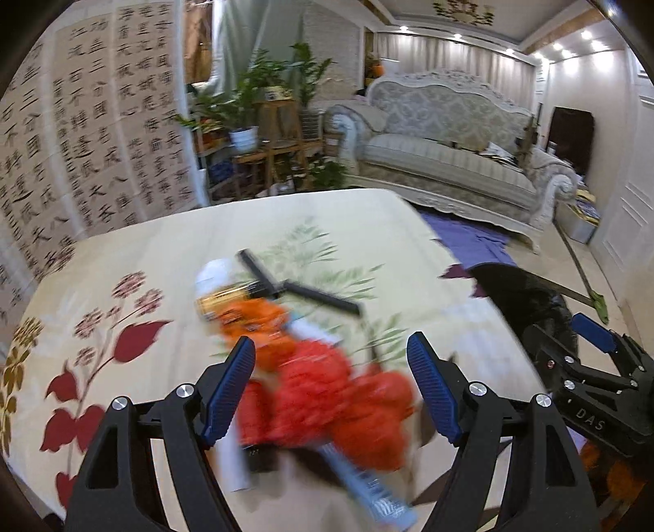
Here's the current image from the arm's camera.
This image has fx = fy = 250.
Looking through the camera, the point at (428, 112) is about 1.686 m away.
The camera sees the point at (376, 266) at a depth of 0.294 m.
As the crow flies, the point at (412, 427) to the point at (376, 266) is 0.185 m.
